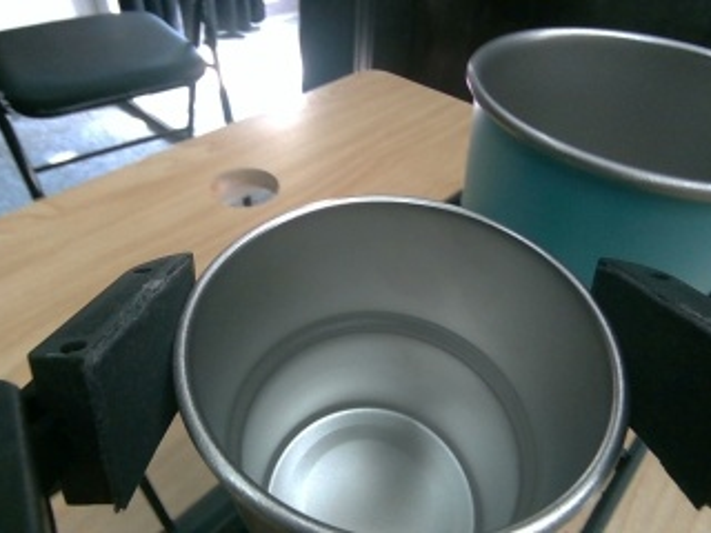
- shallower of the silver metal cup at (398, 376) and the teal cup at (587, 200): the teal cup
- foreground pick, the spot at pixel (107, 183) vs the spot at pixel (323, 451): the spot at pixel (323, 451)
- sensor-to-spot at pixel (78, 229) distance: 31 cm
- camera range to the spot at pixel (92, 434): 6 cm
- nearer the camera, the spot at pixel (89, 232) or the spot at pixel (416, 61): the spot at pixel (89, 232)
